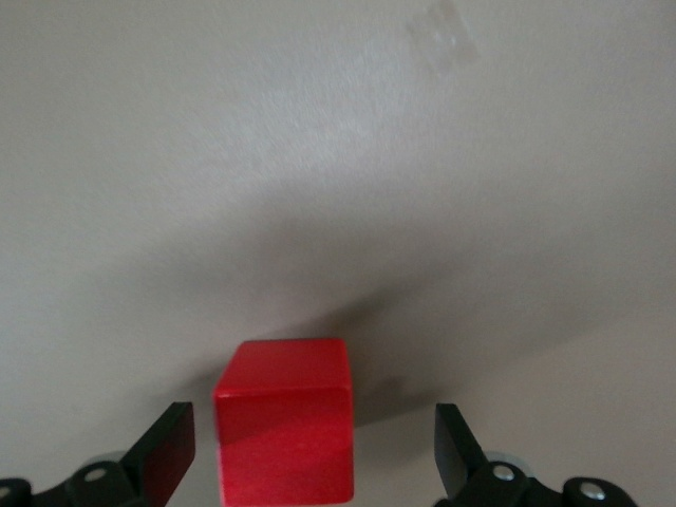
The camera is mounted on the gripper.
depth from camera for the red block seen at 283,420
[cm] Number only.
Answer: 14.1
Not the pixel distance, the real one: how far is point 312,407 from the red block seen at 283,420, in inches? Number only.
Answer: 0.4
